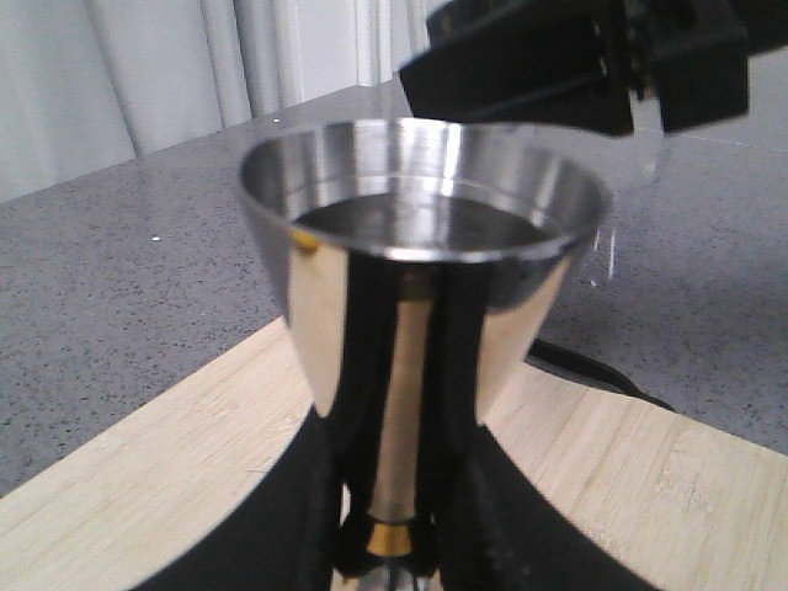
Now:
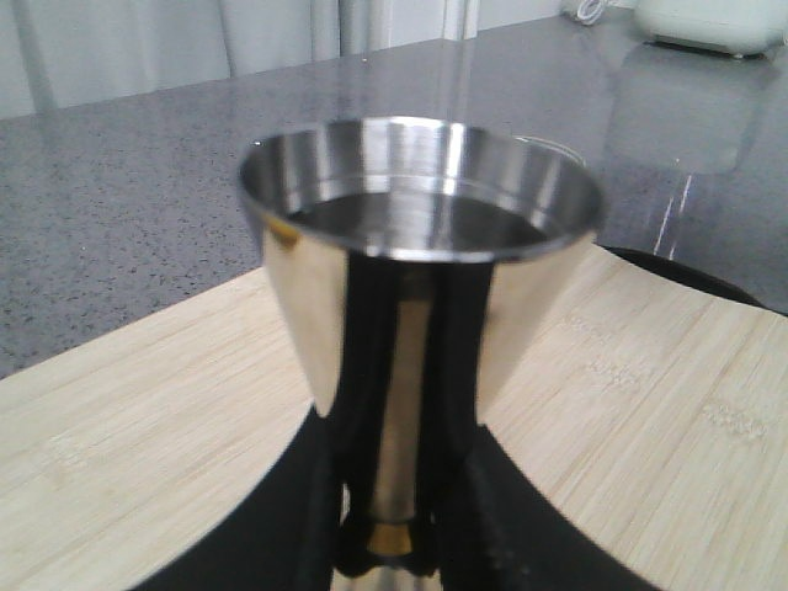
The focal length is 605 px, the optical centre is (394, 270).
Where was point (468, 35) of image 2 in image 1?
[383, 78]
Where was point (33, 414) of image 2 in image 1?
out of view
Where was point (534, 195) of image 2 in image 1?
moved
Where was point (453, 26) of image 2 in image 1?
[367, 71]
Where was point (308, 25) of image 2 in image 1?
[213, 93]
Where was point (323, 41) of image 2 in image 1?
[232, 105]
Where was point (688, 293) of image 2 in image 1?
[564, 386]
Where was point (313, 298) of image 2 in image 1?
moved
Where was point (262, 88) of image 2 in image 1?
[168, 167]
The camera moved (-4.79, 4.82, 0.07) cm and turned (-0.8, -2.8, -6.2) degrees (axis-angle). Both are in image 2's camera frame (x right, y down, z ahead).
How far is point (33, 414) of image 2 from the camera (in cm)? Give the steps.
Match in image 1: out of view, so can't triangulate
Estimated depth ≈ 19.3 cm
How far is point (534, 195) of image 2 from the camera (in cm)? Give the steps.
Match in image 1: it moved, so can't triangulate
Estimated depth ≈ 9.8 cm
